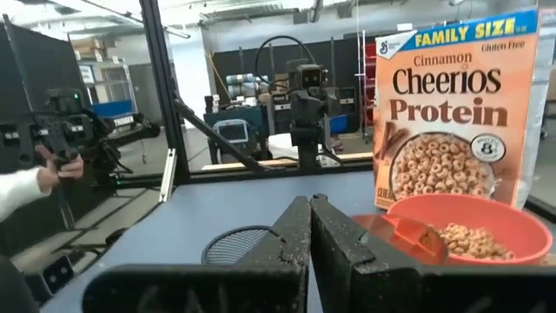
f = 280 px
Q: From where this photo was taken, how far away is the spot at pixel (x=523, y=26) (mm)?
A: The spot at pixel (x=523, y=26) sits about 313 mm away.
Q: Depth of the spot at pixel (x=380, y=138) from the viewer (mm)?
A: The camera is 500 mm from the spot at pixel (x=380, y=138).
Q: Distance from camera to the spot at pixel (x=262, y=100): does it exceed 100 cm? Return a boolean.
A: True
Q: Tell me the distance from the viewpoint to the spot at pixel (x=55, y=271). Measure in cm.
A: About 37.5 cm from the camera.
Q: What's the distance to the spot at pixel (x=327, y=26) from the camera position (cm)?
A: 450.3 cm or so.
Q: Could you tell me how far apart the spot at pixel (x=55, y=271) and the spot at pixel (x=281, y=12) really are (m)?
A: roughly 4.870 m
